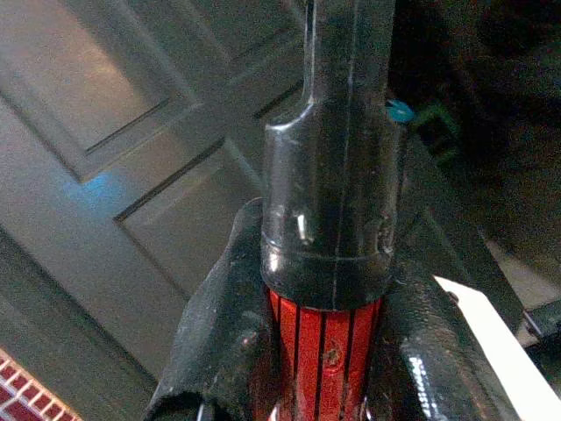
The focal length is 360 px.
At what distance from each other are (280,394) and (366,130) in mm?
52

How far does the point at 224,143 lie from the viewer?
2.340 ft

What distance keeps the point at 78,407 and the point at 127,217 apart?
0.293 meters

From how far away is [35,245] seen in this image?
56.0 cm

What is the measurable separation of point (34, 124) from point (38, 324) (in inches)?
12.63

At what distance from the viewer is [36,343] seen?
1.705 feet

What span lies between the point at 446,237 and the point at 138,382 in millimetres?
765

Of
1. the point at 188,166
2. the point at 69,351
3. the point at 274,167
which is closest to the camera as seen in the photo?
the point at 274,167

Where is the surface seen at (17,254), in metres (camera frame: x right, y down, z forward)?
(-0.410, 0.069, 0.548)

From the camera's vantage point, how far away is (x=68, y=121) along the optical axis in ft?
1.990

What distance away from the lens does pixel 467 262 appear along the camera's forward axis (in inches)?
36.80

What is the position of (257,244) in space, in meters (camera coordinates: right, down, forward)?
(-0.005, 0.007, 0.071)

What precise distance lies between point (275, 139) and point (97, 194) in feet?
2.071

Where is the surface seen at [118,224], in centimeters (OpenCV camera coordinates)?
(-28.3, 2.4, 61.2)

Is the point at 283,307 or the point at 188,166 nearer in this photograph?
the point at 283,307

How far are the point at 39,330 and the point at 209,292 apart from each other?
23.86 inches

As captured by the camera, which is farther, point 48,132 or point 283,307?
point 48,132

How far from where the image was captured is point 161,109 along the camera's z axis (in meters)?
0.674

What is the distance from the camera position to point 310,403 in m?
0.068

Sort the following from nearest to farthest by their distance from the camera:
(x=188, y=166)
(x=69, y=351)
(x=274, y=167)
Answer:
(x=274, y=167) < (x=69, y=351) < (x=188, y=166)

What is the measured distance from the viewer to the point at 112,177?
621mm

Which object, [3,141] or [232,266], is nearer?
[232,266]

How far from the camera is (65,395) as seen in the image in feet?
1.689
